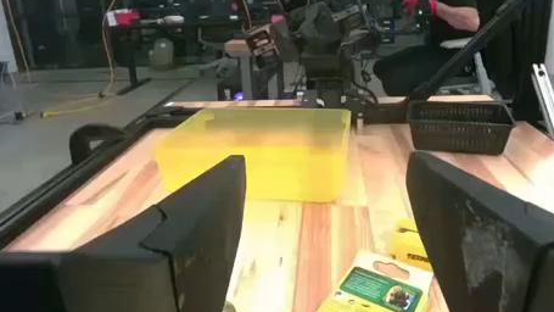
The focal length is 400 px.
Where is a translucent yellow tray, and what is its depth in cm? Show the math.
Location: (298, 167)
Edge pixels: (155, 150), (347, 156)
Apparent span = √((347 - 155)² + (156 - 150)²) = 192 px
Real span ≈ 24.9 cm
Depth = focal length · real span / apparent span = 400 · 24.9 / 192 = 51.9 cm
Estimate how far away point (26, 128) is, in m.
3.446
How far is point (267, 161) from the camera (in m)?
0.484
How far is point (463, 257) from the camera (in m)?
0.078
